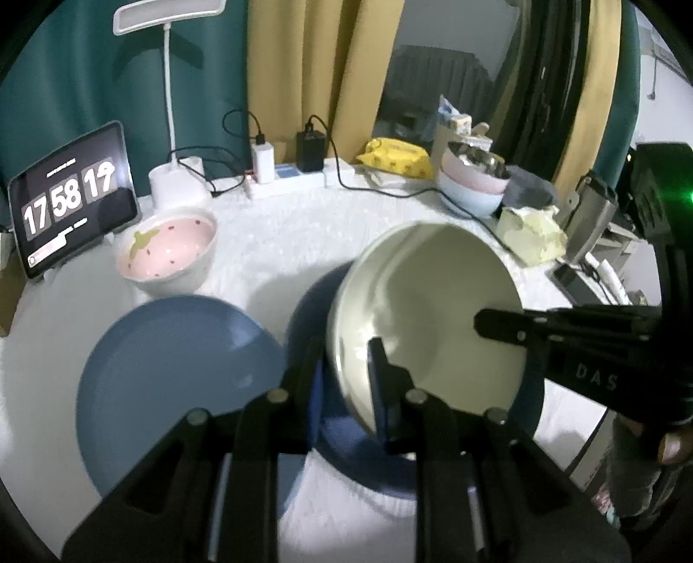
| depth of point [520, 349] | 12.6 centimetres. |
| depth of the pink strawberry bowl at [169, 251] | 26.4 centimetres. |
| depth of the lighter blue plate at [173, 364] | 17.1 centimetres. |
| depth of point [471, 199] | 35.2 centimetres. |
| depth of the white desk lamp at [173, 182] | 31.2 centimetres. |
| depth of point [484, 144] | 43.7 centimetres. |
| point [137, 156] depth estimate | 29.7 centimetres. |
